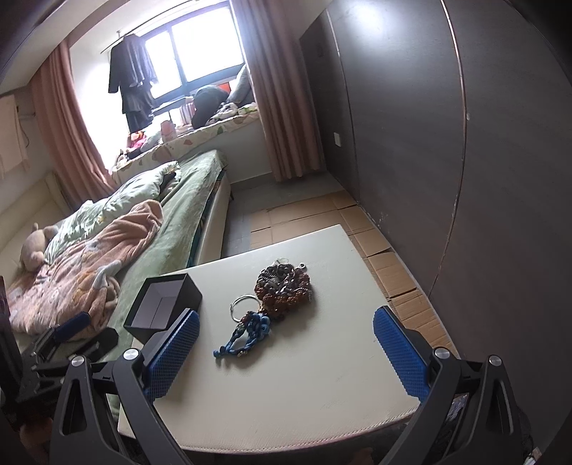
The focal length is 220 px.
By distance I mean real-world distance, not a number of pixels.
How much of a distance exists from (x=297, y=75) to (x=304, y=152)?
0.646 meters

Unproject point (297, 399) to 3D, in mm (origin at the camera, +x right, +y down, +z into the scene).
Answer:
(13, 181, 210)

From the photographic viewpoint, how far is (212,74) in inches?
77.04

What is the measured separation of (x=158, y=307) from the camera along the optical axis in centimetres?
37.3

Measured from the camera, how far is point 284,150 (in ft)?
5.230

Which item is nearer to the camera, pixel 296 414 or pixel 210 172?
pixel 296 414

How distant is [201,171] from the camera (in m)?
1.136

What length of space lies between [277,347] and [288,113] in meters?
1.604

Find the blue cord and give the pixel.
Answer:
(247, 334)

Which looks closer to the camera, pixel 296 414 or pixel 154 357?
pixel 154 357

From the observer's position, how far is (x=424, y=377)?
0.055 meters

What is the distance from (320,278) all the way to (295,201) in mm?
1239

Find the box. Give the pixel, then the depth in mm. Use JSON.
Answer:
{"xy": [164, 304], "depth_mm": 378}

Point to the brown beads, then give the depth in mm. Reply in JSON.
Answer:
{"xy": [284, 286], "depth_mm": 332}

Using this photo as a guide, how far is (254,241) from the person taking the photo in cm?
127.7

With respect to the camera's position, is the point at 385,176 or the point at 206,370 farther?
the point at 385,176

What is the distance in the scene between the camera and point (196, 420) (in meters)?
0.198

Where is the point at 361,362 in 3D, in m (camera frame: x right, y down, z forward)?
(0.091, 0.141, 0.226)

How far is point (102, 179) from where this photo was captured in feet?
4.849

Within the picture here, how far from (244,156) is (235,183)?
266 millimetres
